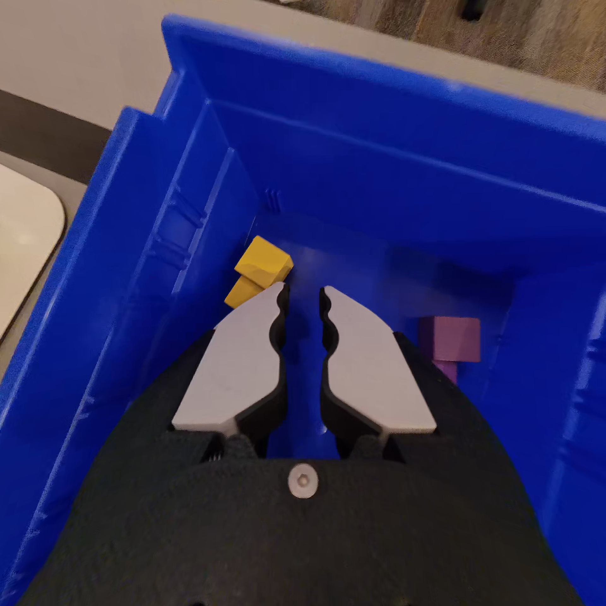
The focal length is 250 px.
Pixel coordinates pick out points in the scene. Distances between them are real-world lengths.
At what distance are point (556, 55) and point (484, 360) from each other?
5.264 feet

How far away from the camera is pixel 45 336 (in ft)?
0.265

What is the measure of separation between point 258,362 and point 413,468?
4.9cm

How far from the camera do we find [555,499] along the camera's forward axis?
0.108 metres

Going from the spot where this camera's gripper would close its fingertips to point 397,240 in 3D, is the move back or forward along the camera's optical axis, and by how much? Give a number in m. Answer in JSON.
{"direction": "forward", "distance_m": 0.024}

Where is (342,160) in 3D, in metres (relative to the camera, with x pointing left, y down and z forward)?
(-0.018, -0.066, 0.118)

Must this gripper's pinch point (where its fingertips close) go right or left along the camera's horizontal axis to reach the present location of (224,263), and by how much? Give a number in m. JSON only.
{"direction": "left", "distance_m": 0.051}

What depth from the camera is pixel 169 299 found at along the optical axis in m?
0.128

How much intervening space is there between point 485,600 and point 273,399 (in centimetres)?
5.1

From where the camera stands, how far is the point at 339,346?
0.089 m

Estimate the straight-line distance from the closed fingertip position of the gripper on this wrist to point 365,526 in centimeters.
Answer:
11.1

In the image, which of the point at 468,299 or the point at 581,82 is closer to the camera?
the point at 468,299

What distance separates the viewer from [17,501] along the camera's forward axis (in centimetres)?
8.9

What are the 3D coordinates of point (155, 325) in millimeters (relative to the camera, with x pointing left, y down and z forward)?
(72, 11, 124)

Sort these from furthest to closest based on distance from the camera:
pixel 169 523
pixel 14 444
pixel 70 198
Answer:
1. pixel 70 198
2. pixel 14 444
3. pixel 169 523

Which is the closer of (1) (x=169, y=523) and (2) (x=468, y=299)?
(1) (x=169, y=523)

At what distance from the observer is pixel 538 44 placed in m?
1.023

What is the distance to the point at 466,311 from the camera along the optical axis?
168 mm

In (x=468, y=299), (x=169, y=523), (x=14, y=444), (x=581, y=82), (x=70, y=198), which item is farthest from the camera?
(x=581, y=82)

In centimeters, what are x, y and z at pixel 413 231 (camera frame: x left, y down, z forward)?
(-6.6, -4.3, 15.2)

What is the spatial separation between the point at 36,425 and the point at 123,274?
58mm

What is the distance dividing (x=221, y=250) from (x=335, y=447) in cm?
14.5

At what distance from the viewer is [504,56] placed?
1.028m

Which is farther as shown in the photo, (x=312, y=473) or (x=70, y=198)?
(x=70, y=198)

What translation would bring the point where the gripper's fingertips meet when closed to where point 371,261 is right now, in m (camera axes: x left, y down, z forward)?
(-0.046, -0.021, 0.030)

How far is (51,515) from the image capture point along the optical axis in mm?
102

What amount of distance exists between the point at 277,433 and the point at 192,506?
0.132 metres
